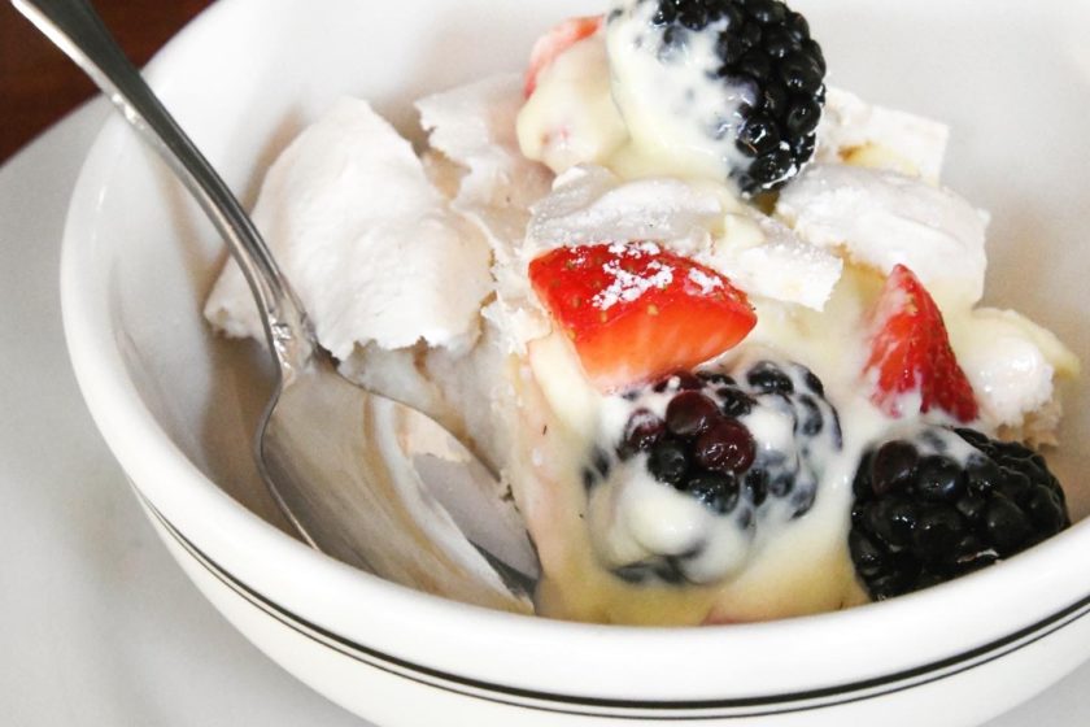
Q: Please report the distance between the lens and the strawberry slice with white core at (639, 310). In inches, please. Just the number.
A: 7.9
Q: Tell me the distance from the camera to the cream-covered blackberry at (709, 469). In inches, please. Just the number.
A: 7.7
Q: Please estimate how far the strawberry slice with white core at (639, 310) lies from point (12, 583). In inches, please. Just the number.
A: 3.0
